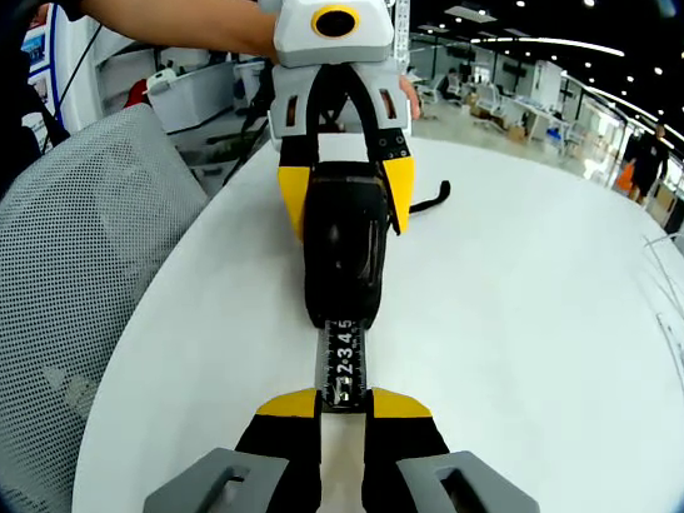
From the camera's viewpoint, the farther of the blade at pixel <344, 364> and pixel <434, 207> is pixel <434, 207>.
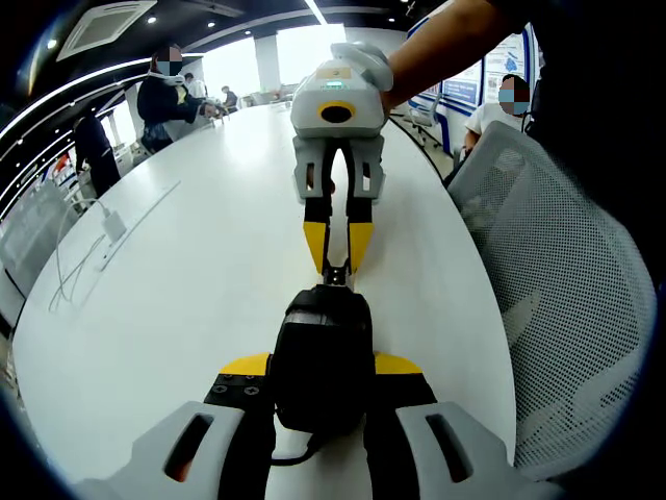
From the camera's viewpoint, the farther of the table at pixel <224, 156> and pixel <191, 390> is the table at pixel <224, 156>.
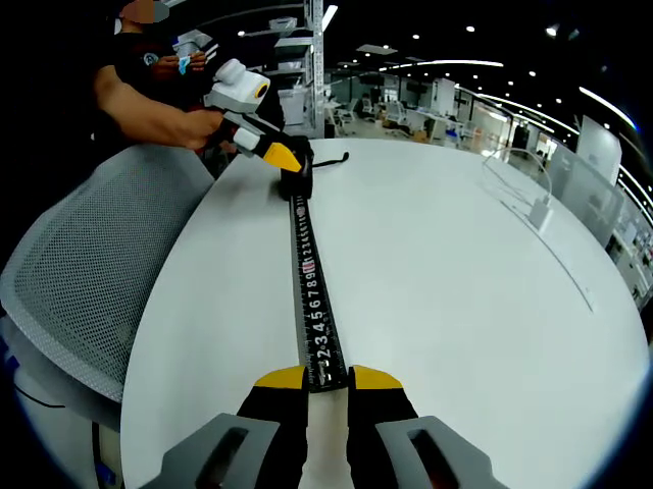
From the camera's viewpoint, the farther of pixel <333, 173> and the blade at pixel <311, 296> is pixel <333, 173>.
